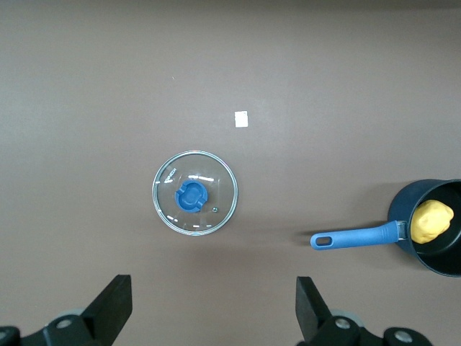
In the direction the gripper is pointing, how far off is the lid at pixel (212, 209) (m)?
0.399 m
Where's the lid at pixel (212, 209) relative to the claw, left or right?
Left
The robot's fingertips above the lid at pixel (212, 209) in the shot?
No
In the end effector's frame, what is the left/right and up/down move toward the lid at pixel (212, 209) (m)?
0.031 m left, 0.040 m down
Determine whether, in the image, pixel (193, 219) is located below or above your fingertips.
Above
